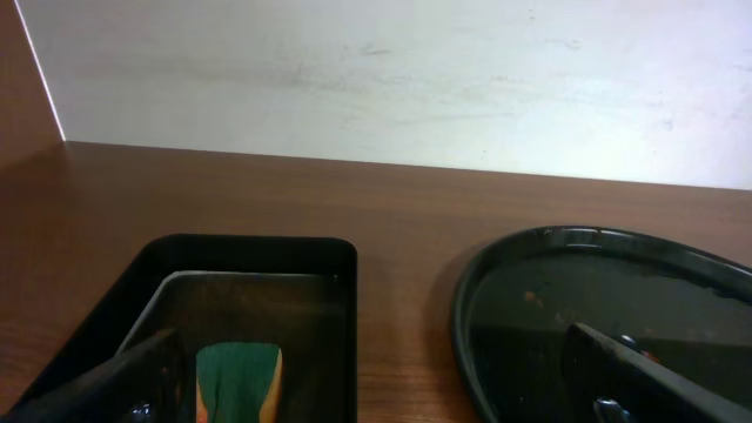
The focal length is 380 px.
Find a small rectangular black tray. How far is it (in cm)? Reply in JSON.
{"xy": [228, 288], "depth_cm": 34.8}
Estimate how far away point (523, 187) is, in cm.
57.5
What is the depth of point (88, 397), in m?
0.064
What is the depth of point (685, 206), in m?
0.551
